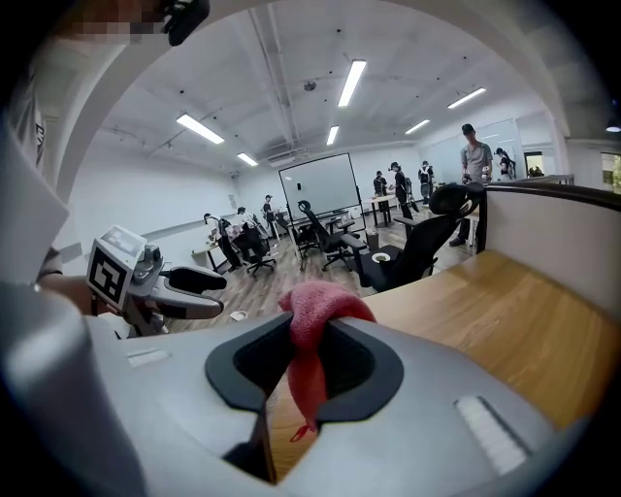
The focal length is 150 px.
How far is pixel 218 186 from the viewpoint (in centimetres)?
448.5

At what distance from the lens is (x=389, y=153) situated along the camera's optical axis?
4783mm

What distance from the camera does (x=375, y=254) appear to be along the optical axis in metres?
1.283

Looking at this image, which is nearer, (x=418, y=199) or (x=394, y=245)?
(x=394, y=245)

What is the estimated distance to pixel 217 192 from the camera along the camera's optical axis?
440.6cm

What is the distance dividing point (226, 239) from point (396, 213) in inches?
209.12

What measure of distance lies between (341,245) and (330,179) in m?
1.111

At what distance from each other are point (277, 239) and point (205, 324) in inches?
167.13

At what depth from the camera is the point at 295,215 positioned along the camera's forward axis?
2.486 metres

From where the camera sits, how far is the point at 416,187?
5.054 metres

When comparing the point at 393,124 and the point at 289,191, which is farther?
the point at 393,124

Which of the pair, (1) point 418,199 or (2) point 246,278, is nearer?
(2) point 246,278

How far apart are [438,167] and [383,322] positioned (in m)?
6.617

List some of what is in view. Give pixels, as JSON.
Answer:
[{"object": "cloth", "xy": [316, 312]}]

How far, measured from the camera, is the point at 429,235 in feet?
1.860

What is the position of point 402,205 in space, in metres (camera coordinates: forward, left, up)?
(3.103, -2.206, 0.929)

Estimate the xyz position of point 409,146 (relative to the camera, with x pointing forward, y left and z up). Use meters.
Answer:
(4.632, -4.093, 4.010)

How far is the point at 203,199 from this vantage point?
370.3 cm
